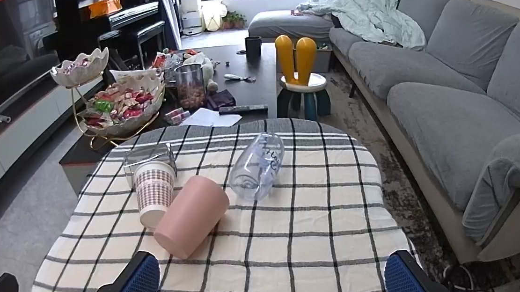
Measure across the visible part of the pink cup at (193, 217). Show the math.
Real size ≈ 7.0 cm
Edges: (171, 201), (211, 231)
Size in pixels = sqrt((211 - 171)^2 + (231 - 201)^2) = 50 px
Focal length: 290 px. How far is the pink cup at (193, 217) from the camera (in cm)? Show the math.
Distance from the camera = focal length * real size / size in pixels = 290 * 7.0 / 50 = 40.6 cm
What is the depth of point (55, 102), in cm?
154.1
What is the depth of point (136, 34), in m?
2.294
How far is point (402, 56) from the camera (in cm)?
140.9
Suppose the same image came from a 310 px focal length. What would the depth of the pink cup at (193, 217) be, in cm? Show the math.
Distance from the camera = focal length * real size / size in pixels = 310 * 7.0 / 50 = 43.4 cm
